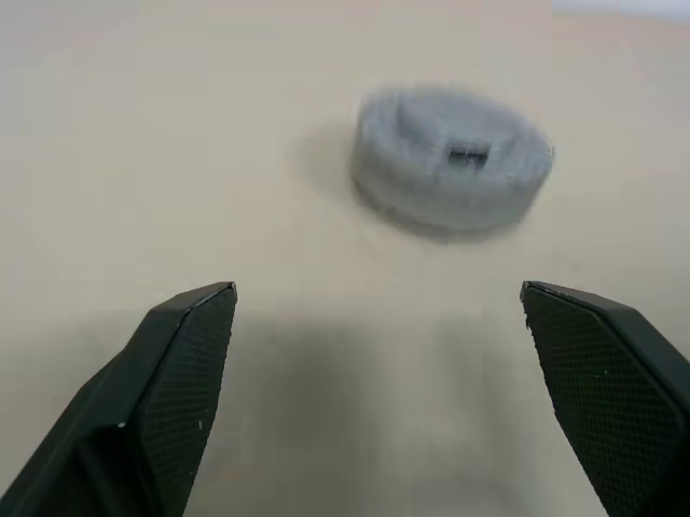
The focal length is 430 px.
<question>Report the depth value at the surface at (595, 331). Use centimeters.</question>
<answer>Around 7.3 centimeters.</answer>
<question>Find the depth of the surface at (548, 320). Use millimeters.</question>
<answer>89 millimeters or so.</answer>
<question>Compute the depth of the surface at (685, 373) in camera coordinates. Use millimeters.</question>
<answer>About 61 millimeters.</answer>
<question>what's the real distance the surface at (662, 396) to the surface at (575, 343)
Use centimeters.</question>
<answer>I'd say 2.1 centimeters.</answer>
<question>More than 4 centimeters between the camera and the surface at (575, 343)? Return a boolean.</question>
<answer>True</answer>
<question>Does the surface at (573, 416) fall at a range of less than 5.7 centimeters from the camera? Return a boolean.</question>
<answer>False</answer>
